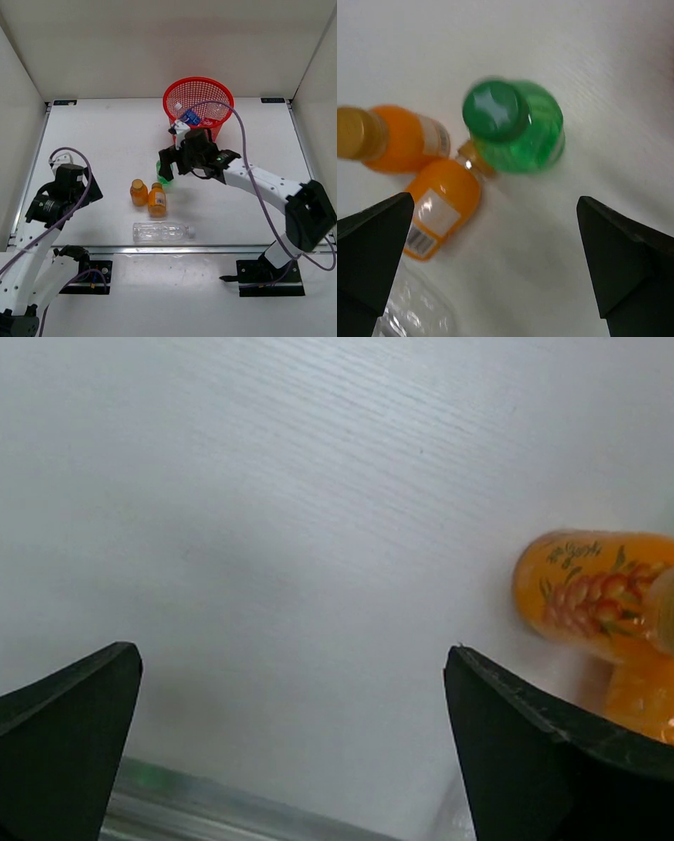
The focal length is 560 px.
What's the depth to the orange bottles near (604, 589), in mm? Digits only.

238

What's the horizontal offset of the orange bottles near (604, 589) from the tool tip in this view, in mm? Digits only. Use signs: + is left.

-132

